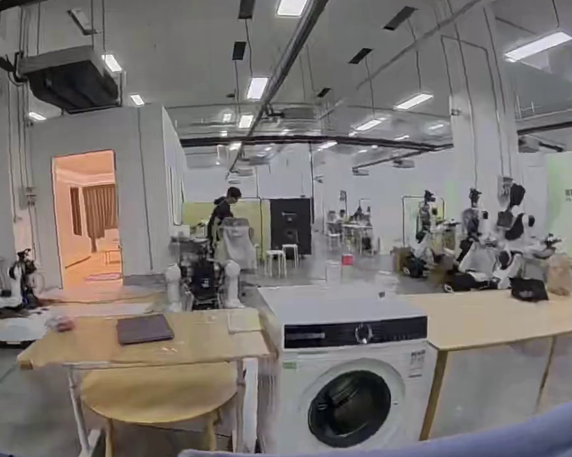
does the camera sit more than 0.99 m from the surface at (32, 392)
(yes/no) yes
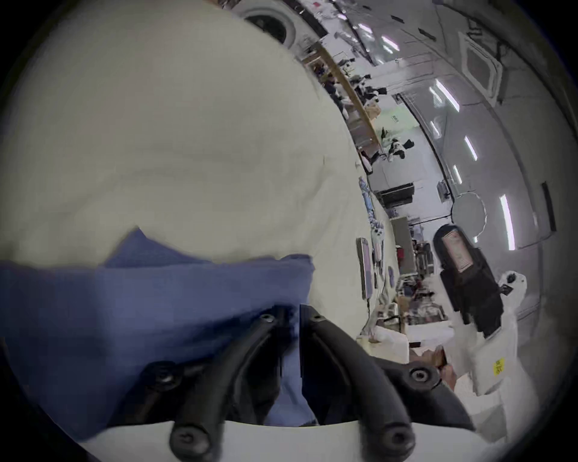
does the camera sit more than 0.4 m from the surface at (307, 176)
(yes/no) no
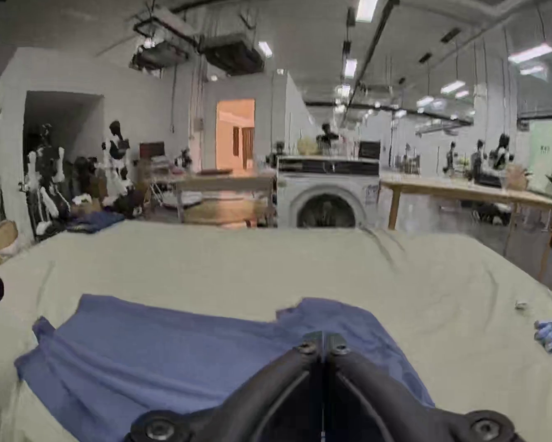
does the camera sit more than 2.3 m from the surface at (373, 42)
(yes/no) yes
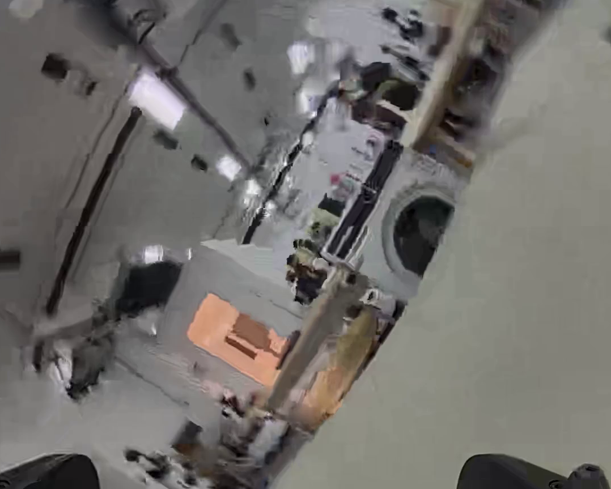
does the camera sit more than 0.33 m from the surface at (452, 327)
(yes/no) yes
